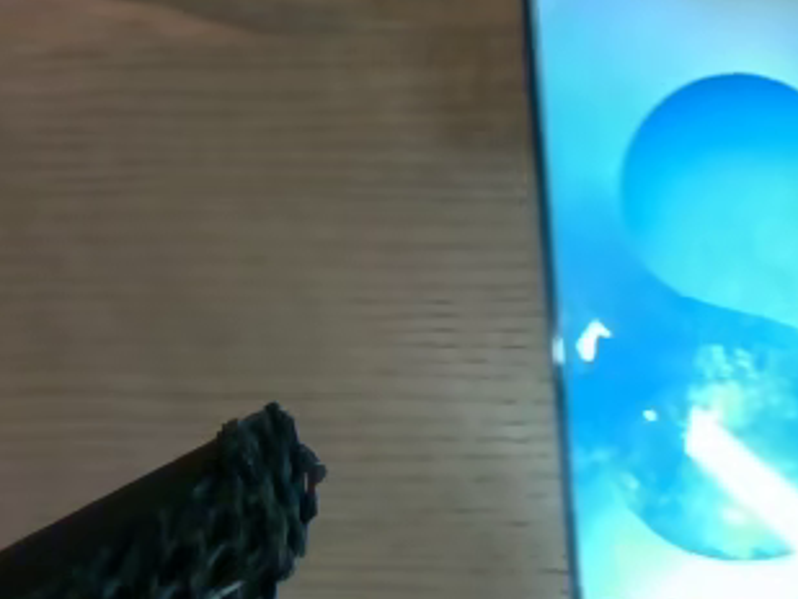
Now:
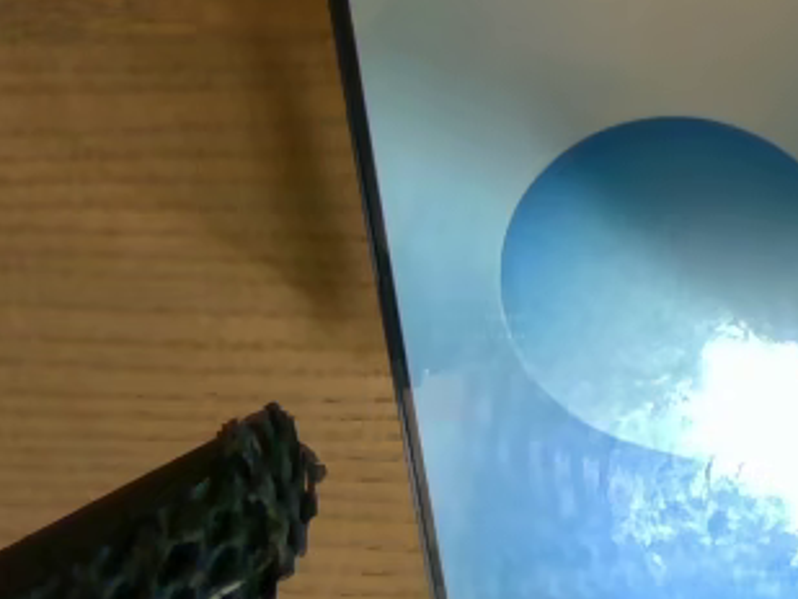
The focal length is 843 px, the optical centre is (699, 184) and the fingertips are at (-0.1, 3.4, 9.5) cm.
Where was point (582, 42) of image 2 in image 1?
[681, 27]
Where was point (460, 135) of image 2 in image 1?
[603, 88]
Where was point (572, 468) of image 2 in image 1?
[662, 324]
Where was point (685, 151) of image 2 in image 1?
[742, 94]
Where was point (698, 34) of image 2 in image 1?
[753, 22]
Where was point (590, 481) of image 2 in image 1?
[674, 333]
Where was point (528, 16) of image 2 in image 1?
[648, 12]
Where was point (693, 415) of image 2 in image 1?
[745, 279]
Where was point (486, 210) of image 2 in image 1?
[614, 138]
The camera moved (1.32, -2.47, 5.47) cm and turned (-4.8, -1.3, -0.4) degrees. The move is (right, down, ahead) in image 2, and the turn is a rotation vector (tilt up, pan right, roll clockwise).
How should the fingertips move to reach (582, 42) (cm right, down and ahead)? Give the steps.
Match in image 1: (681, 27)
Lens distortion: small
With the camera's turn undone = (681, 27) rotated by (4.8, 1.3, 0.4) degrees = (701, -47)
Shift in x = 701 - 582 = 119 px
Pixels from centre = 701 - 699 = 2 px
Depth = (focal length · move right - pixels from centre · move ahead) / shift = (843 · 1.32 - 2 · 5.47) / 119 = (1112.76 - 10.94) / 119 = 1101.82 / 119 = 9.3 cm
Right of the camera = (x - centre x) · depth / focal length = (582 - 699) · 9.3 / 843 = -1.3 cm
Down from the camera = (y - centre y) · depth / focal length = (42 - 184) · 9.3 / 843 = -1.6 cm
Offset = (right, down, depth) - fingertips = (-1.3, -1.6, 9.3) - (-0.1, 3.4, 9.5) = (-1.2, -5.0, -0.2) cm
Is that point where the fingertips would close? no
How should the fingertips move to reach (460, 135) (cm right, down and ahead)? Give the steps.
Match in image 1: (603, 88)
Lens distortion: small
With the camera's turn undone = (603, 88) rotated by (4.8, 1.3, 0.4) degrees = (622, 15)
Shift in x = 622 - 460 = 162 px
Pixels from centre = 622 - 699 = -77 px
Depth = (focal length · move right - pixels from centre · move ahead) / shift = (843 · 1.32 - (-77) · 5.47) / 162 = (1112.76 - (-421.19)) / 162 = 1533.95 / 162 = 9.5 cm
Right of the camera = (x - centre x) · depth / focal length = (460 - 699) · 9.5 / 843 = -2.7 cm
Down from the camera = (y - centre y) · depth / focal length = (135 - 184) · 9.5 / 843 = -0.6 cm
Offset = (right, down, depth) - fingertips = (-2.7, -0.6, 9.5) - (-0.1, 3.4, 9.5) = (-2.6, -4.0, 0.0) cm
Is that point where the fingertips would close? no
